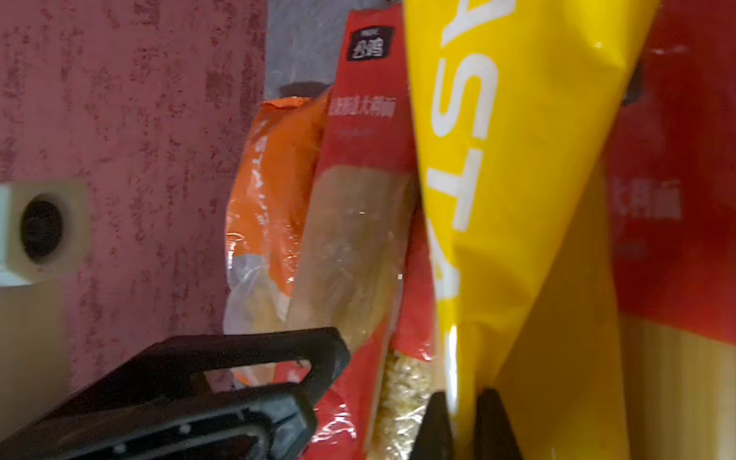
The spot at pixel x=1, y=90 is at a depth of 50.7 cm.
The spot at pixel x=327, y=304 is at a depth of 27.8 cm.
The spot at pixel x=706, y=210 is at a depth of 11.6 cm.
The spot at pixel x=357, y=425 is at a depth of 26.6 cm.
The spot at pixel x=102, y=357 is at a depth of 62.4 cm.
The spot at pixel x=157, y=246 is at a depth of 61.6 cm.
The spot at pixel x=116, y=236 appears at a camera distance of 59.2 cm.
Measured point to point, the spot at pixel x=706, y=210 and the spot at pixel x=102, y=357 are 65.6 cm apart.
